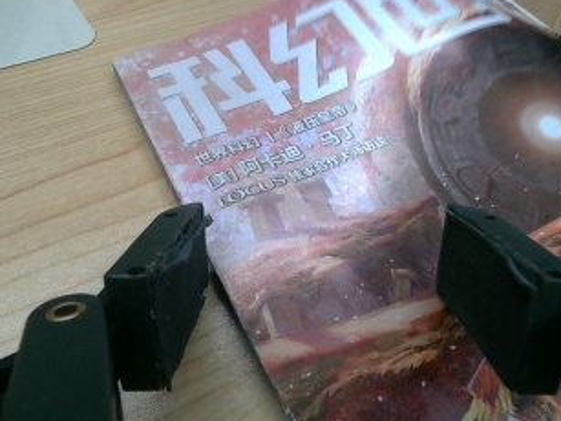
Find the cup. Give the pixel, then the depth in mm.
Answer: cup not visible
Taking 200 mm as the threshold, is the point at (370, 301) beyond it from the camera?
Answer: no
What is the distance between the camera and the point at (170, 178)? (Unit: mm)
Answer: 121 mm
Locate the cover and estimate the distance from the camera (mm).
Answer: (373, 202), 118 mm
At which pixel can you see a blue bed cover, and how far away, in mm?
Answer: no blue bed cover in view
